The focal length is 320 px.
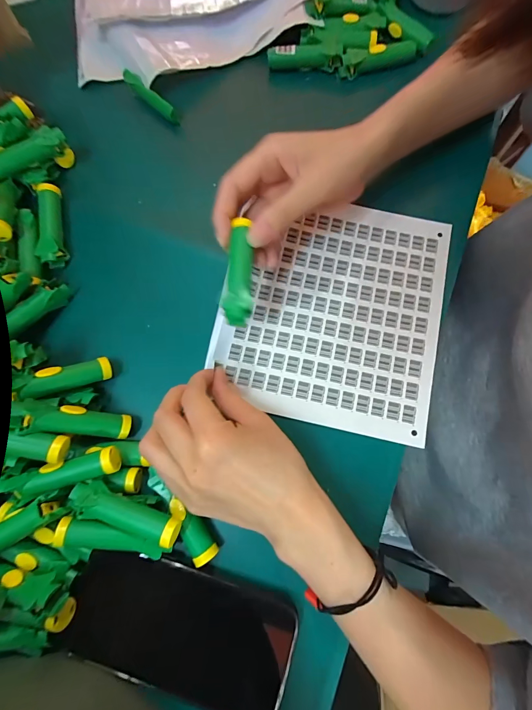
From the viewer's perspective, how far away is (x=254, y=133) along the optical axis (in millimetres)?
393

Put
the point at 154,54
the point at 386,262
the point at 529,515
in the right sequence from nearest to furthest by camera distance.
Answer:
the point at 529,515, the point at 386,262, the point at 154,54

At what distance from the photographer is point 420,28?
33.8cm

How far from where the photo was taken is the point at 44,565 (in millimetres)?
236

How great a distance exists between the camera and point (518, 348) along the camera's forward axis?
240 mm

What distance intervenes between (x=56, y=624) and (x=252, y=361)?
0.753 feet

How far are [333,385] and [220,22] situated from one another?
0.423 meters

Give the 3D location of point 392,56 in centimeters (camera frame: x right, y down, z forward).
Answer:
(13.4, -31.5, 33.8)

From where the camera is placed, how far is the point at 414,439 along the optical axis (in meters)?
0.265

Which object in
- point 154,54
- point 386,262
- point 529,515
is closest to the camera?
point 529,515

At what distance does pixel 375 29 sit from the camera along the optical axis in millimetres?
339

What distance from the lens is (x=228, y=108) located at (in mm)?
375

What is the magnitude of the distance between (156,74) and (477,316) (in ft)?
1.387

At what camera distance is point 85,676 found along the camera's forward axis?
0.216 metres

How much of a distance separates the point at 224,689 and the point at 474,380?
1.086ft

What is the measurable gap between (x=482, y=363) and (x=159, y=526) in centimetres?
32.1

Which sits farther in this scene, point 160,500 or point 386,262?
point 386,262

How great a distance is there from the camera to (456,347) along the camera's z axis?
13.60 inches

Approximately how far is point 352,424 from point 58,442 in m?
0.226

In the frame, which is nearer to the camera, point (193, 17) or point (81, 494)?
point (81, 494)

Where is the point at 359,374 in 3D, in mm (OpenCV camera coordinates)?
(81, 17, 278)

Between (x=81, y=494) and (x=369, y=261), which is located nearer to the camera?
(x=81, y=494)

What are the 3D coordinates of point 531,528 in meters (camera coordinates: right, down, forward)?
(0.185, 0.120, 0.222)
